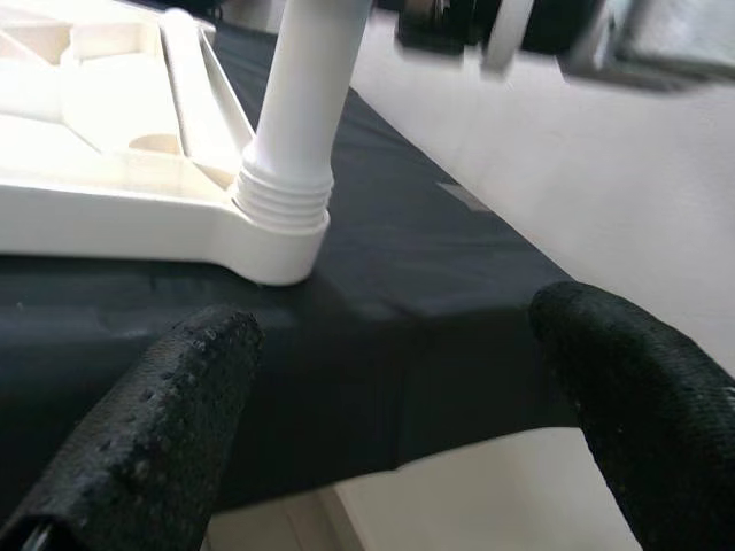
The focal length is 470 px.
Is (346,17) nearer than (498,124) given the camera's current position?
Yes

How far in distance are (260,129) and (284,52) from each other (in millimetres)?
41

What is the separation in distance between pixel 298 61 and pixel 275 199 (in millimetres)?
71

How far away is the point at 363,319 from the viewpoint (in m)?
0.291

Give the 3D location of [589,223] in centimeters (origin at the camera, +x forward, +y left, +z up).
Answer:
(46.0, -21.8, 4.9)

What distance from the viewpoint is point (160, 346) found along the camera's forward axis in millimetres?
74

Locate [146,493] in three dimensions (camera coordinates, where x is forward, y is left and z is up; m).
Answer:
(0.058, 0.027, -0.027)

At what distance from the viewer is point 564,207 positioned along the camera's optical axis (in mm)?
482

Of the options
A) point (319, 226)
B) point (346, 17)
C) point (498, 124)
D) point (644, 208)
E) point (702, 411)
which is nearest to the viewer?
point (702, 411)

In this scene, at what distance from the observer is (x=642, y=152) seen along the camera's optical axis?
416mm

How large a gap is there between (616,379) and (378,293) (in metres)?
0.241

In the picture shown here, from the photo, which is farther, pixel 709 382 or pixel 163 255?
pixel 163 255

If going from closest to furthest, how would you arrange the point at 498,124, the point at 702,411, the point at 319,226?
the point at 702,411 < the point at 319,226 < the point at 498,124

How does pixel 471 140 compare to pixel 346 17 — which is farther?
pixel 471 140

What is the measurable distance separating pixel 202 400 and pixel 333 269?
0.810 feet

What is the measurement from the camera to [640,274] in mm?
422

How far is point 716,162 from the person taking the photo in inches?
14.66

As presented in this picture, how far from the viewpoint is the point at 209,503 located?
7.3 centimetres

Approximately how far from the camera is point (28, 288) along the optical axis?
8.54 inches

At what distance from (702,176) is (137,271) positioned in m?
0.424

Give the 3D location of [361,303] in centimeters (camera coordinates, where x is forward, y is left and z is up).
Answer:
(29.7, 0.4, -1.9)

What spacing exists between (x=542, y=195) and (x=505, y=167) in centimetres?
6.1

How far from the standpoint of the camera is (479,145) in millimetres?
570
